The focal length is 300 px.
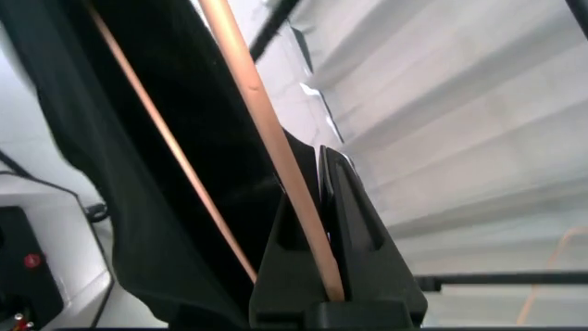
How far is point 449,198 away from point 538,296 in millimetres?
420

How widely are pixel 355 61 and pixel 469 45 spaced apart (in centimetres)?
52.4

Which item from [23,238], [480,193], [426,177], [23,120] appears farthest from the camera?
[426,177]

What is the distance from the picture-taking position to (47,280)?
0.662m

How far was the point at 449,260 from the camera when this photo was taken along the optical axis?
4.109 ft

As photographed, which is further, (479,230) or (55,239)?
(479,230)

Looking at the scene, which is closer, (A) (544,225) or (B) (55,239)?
(B) (55,239)

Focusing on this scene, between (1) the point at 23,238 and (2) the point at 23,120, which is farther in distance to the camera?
(2) the point at 23,120

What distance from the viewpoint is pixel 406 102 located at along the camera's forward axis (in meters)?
1.230

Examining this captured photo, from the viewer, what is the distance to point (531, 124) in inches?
36.13

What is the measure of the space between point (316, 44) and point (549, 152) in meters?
1.166

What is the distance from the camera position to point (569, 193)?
883 millimetres

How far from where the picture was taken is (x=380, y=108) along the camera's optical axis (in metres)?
1.386

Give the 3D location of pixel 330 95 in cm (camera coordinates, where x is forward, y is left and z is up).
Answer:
(162.1, -19.4, 37.5)

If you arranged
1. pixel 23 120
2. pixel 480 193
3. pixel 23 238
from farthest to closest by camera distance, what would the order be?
pixel 480 193 > pixel 23 120 > pixel 23 238

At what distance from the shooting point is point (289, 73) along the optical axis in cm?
160.0

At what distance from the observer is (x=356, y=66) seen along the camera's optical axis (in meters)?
1.437

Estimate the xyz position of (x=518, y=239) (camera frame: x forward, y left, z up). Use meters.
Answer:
(1.013, -0.763, -0.252)

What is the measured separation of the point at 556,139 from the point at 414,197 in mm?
579

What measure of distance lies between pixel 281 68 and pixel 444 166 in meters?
0.926

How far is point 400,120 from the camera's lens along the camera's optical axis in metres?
1.287

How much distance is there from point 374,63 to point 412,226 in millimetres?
749

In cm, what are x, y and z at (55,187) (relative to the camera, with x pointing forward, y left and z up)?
(75.1, 60.8, -5.6)
